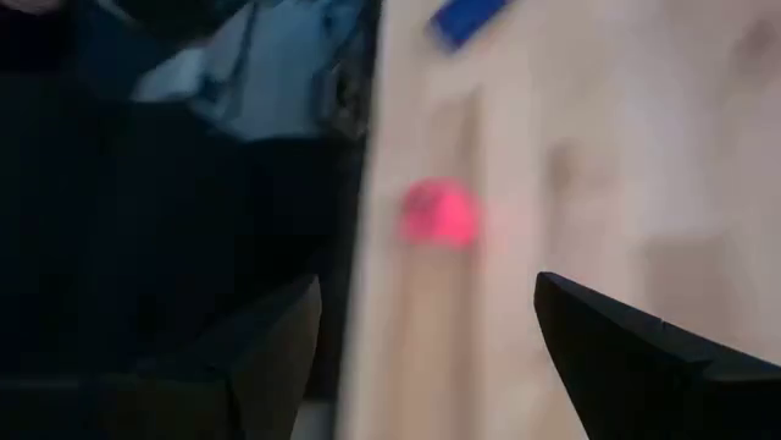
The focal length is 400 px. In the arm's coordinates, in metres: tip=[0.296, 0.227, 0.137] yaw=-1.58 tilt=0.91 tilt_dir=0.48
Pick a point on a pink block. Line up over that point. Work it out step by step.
Pink block: at (439, 215)
Going straight down, the gripper lands at: (549, 340)
Gap right in the picture ≈ -0.043 m
Gap up in the picture ≈ 0.069 m
Picture right, in the arm's axes = (cos(yaw), sin(yaw)) = (cos(-1.58), sin(-1.58)) = (-0.009, -1.000)
Picture up, in the arm's axes = (-sin(yaw), cos(yaw)) = (1.000, -0.009)
Move = gap right × picture right + gap up × picture up = -0.043 × (-0.009, -1.000) + 0.069 × (1.000, -0.009) = (0.069, 0.042) m
Target = tip + move = (0.296, 0.227) + (0.069, 0.042) = (0.365, 0.269) m
Length of the move = √(0.069² + 0.042²) = 0.081 m
Lined up already (within 0.02 m)? 0.081 ≥ 0.02, so no
